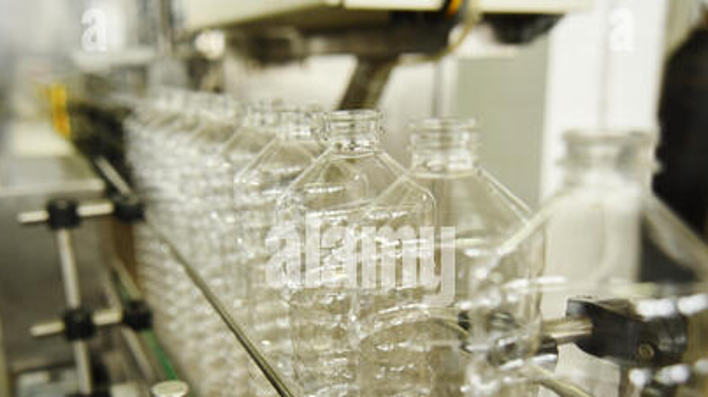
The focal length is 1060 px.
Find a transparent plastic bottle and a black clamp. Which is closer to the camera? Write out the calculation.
Transparent plastic bottle: at (427, 318), depth ≈ 55.8 cm
Black clamp: at (629, 332), depth ≈ 50.3 cm
Depths: 50.3 < 55.8
Closer to the camera: black clamp
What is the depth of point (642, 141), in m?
0.43
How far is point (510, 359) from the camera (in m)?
0.48
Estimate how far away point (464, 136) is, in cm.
48.8
